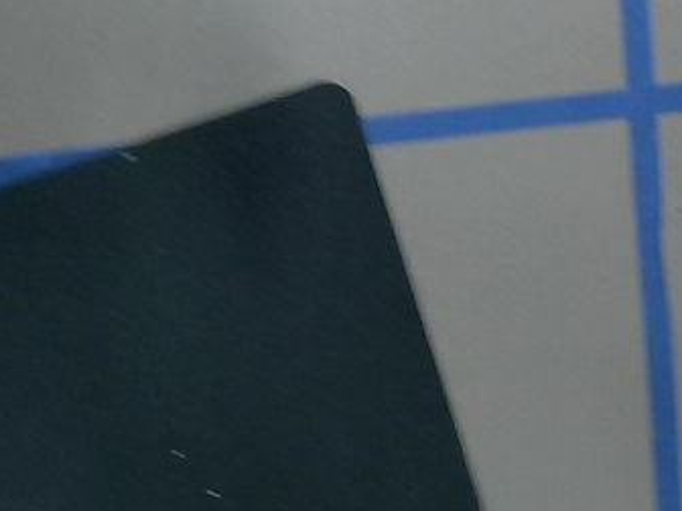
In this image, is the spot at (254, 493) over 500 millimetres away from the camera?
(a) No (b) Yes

a

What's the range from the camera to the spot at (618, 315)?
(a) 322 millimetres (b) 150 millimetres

a

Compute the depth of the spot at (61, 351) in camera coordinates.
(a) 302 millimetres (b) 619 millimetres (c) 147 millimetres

a

